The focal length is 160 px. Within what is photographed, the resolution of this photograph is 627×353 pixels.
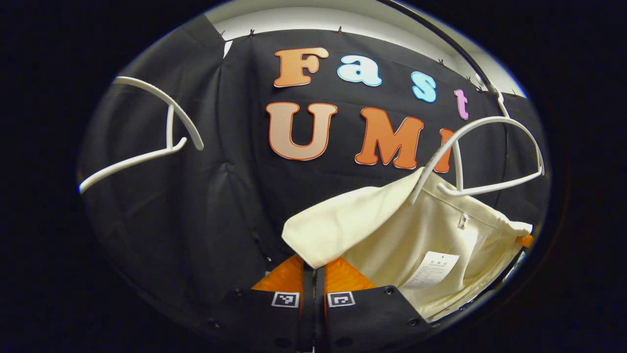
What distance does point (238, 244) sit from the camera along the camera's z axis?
0.79 metres

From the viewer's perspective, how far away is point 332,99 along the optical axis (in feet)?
2.12

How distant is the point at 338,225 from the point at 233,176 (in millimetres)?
807

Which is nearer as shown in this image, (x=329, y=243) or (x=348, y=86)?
(x=329, y=243)

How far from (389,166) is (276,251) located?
3.163ft

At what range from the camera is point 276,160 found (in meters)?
0.77

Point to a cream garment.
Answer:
(416, 235)

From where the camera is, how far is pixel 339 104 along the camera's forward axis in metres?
0.65

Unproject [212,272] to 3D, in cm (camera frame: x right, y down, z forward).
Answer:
(-53.0, 56.0, 55.0)

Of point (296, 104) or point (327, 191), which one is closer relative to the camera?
point (296, 104)

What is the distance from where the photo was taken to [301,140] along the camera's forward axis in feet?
2.36

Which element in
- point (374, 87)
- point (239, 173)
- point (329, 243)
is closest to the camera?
point (329, 243)

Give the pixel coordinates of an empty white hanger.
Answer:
(147, 127)

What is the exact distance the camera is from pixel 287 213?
87.6cm

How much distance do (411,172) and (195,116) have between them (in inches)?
44.78

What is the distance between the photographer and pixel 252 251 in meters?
0.89

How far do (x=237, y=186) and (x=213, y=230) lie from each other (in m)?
0.31

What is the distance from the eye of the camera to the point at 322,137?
0.70 metres

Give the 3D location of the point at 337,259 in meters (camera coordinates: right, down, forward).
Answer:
(0.020, 0.075, 0.112)
